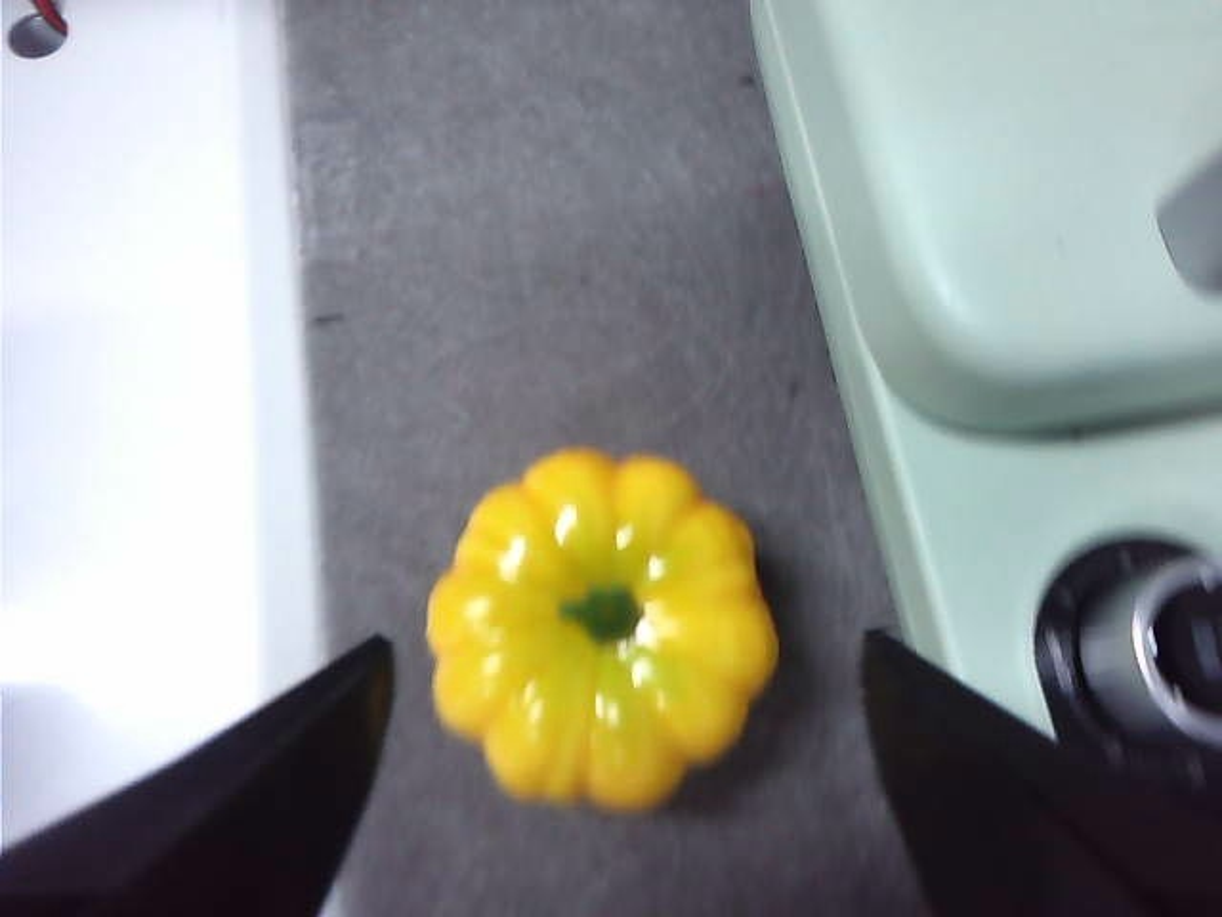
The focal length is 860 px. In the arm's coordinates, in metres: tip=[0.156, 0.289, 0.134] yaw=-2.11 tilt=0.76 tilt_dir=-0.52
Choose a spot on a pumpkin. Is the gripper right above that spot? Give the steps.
Pumpkin: at (602, 619)
Where the gripper would land: (634, 708)
Error right in the image ~ -0.007 m
Error up in the image ~ 0.019 m
Image right, in the arm's axes = (cos(yaw), sin(yaw)) = (cos(-2.11), sin(-2.11)) = (-0.513, -0.858)
Image up, in the arm's axes = (-sin(yaw), cos(yaw)) = (0.858, -0.513)
Move = error right * image right + error up * image up = -0.007 * (-0.513, -0.858) + 0.019 * (0.858, -0.513) = (0.020, -0.004) m
Target = tip + move = (0.156, 0.289) + (0.020, -0.004) = (0.176, 0.285) m
Length of the move = sqrt(0.020**2 + (-0.004)**2) = 0.02040 m
Lined up (within 0.02 m)? 0.02040 >= 0.02, so no
